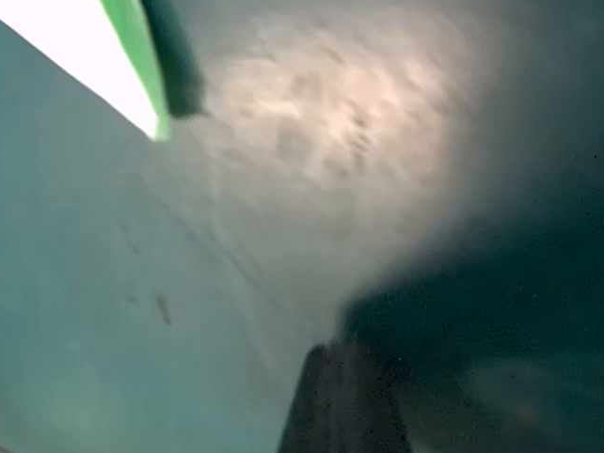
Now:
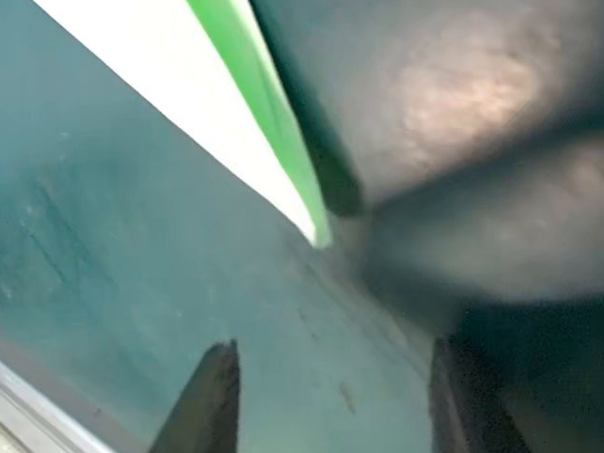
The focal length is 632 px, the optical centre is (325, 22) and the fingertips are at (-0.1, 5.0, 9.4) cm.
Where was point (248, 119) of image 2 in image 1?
[96, 6]
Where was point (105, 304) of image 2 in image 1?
out of view
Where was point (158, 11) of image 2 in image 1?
out of view
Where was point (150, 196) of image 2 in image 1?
out of view
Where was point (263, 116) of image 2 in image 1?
[111, 4]
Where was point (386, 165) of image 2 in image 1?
[231, 64]
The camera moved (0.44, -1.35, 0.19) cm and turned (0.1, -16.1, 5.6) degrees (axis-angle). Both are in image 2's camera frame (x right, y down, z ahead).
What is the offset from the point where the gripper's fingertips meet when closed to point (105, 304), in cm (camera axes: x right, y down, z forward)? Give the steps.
In image 1: out of view, so can't triangulate
Depth by eye ≈ 17.4 cm
Right of the camera ≈ -6.1 cm
Down from the camera ≈ 7.3 cm
From the fingertips = (right, down, depth) − fingertips = (-6.1, 7.3, 17.4) − (-0.1, 5.0, 9.4) = (-6.0, 2.3, 8.0) cm
Between the fingers? no
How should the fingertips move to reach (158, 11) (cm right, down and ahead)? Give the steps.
In image 1: out of view, so can't triangulate
Depth by eye ≈ 11.5 cm
Right of the camera = (x − centre x) × depth / focal length = (158 − 325) × 11.5 / 632 = -3.0 cm
Down from the camera = (y − centre y) × depth / focal length = (11 − 22) × 11.5 / 632 = -0.2 cm
From the fingertips = (right, down, depth) − fingertips = (-3.0, -0.2, 11.5) − (-0.1, 5.0, 9.4) = (-2.9, -5.2, 2.1) cm
Between the fingers? no
